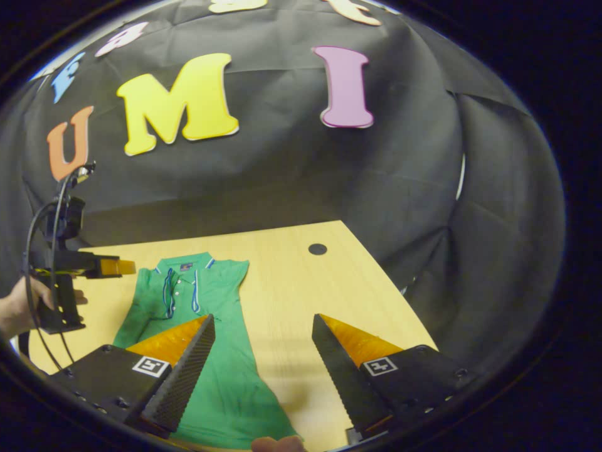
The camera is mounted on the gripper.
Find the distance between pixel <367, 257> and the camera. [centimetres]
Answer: 55.2 centimetres
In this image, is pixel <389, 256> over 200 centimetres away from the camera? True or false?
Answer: False
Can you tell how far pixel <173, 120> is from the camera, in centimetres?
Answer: 36.9 centimetres
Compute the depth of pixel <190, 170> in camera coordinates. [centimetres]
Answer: 45.4 centimetres
